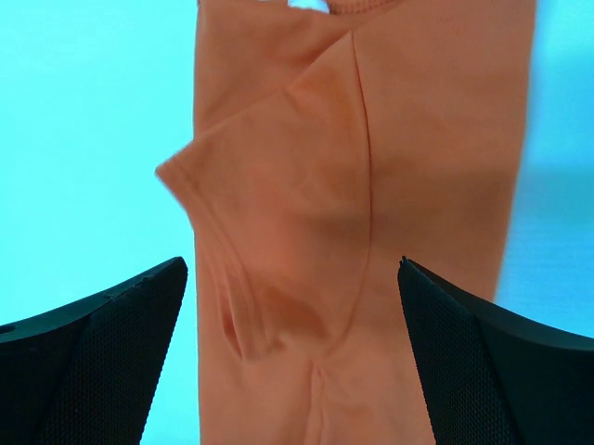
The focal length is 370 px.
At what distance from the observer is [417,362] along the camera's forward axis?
12.5 cm

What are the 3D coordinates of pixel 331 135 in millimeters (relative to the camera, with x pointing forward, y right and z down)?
(191, 14, -44)

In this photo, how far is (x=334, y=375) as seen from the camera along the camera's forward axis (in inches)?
8.13

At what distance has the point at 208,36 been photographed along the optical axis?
206 mm

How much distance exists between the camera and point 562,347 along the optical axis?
0.202 feet

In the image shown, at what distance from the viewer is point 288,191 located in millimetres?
199

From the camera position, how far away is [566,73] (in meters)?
0.171

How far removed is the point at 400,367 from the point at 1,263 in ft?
1.121

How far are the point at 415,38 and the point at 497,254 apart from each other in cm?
11.7

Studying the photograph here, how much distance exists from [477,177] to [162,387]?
26.3cm

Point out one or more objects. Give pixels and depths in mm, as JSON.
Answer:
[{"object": "tucked sleeve", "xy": [232, 195], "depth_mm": 209}]

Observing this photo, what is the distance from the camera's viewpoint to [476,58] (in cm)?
17.5

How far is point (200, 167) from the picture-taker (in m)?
0.210

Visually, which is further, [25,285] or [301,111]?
[25,285]

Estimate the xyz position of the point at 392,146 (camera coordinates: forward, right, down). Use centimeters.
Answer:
(18.2, 4.3, -3.7)

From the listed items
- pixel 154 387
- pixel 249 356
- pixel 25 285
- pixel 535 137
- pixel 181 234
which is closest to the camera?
pixel 154 387

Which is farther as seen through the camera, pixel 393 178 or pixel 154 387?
pixel 393 178

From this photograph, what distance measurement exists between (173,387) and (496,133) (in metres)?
0.274
